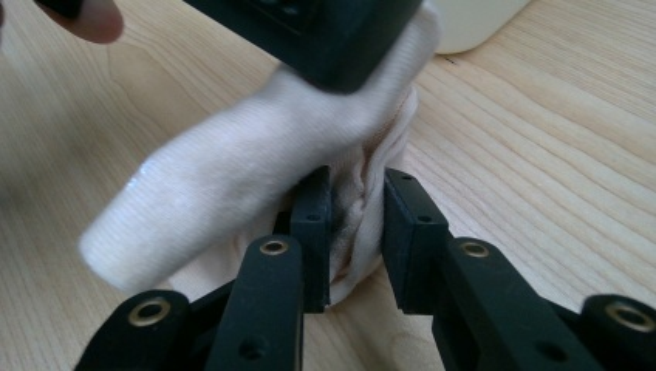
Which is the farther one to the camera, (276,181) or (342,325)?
(342,325)

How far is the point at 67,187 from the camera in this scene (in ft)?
0.439

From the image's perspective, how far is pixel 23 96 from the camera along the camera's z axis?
6.40 inches

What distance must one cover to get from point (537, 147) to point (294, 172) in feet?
0.342

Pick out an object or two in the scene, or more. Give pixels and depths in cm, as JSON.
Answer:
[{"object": "sock", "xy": [232, 178], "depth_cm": 6.8}]

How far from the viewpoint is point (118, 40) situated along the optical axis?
0.181 m

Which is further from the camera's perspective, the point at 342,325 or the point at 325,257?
the point at 342,325

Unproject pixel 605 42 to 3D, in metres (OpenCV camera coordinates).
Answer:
(0.127, -0.066, 0.152)

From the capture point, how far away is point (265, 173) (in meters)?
0.070

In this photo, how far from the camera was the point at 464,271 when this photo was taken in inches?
2.35

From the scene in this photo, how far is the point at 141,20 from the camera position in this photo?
19.0 centimetres

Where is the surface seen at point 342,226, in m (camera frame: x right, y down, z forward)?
(0.004, 0.011, 0.094)

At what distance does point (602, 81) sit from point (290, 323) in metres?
0.165

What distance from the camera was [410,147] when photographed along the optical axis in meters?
0.131

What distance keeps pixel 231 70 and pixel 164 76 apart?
3.3cm

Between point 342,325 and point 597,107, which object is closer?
point 342,325

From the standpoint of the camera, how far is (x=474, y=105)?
0.457ft

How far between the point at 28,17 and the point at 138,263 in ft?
0.728
